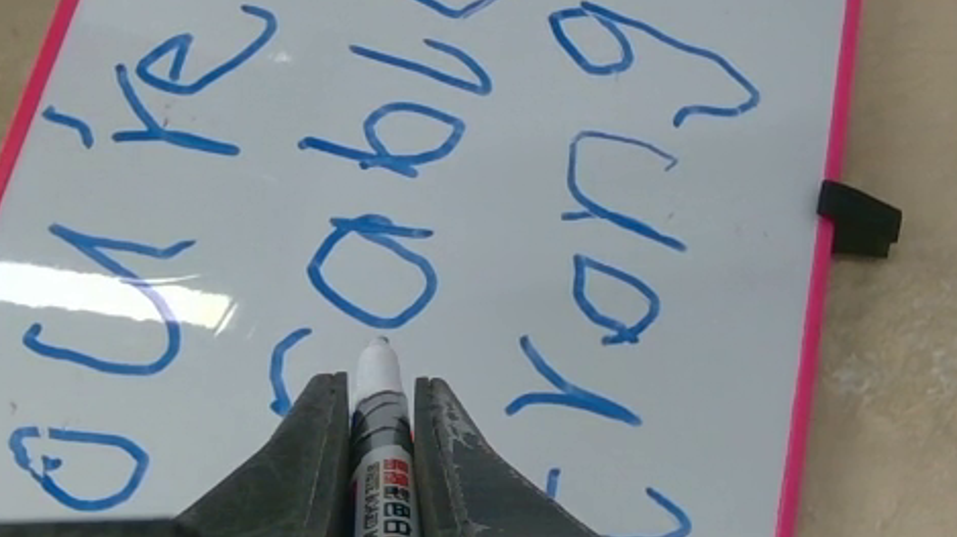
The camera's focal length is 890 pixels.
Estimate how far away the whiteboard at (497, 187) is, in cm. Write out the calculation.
Physical size ≈ 27.9 cm
Endpoints: (13, 129), (824, 227)
Apparent size = √((824 − 13)² + (227 − 129)²) = 817 px
Depth = focal length × physical size ÷ apparent size = 890 × 27.9 ÷ 817 = 30.4 cm
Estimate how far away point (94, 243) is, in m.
0.281
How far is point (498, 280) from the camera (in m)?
0.294
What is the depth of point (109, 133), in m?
0.289
